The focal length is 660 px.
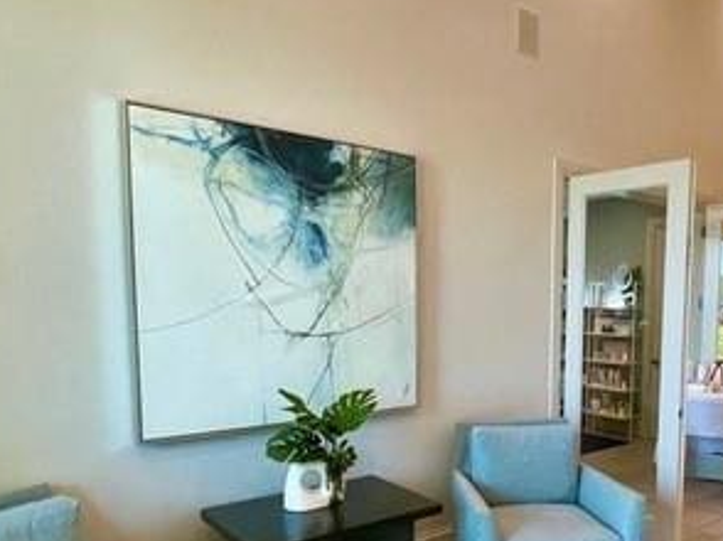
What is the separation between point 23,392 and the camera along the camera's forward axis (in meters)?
2.61

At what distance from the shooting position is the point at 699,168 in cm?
499

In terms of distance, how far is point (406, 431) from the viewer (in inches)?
134

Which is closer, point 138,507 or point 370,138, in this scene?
point 138,507

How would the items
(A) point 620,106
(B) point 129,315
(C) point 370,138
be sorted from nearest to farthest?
(B) point 129,315, (C) point 370,138, (A) point 620,106

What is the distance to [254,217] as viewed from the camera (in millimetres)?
2980

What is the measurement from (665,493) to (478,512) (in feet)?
4.36

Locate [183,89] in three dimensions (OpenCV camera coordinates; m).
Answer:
(-0.64, -0.67, 2.96)

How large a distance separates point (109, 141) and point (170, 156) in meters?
0.20

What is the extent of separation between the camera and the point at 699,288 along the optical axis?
468 centimetres

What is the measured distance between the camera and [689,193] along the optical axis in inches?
123

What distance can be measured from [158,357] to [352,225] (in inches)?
39.9

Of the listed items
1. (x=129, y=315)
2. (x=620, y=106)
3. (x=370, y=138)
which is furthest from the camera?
(x=620, y=106)

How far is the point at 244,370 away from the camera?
9.63 ft

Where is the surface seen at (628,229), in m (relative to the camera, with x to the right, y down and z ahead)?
(1.63, -0.25, 3.83)

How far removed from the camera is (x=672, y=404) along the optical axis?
318 centimetres

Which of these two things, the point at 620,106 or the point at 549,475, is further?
the point at 620,106

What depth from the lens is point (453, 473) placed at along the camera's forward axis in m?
3.24

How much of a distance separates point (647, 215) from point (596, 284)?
555 mm

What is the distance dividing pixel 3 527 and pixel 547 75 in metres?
3.46

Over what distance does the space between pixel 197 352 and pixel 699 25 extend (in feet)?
14.9

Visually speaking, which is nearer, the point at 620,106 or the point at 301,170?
the point at 301,170

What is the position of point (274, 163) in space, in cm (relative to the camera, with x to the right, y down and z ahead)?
(-32, -43, 305)
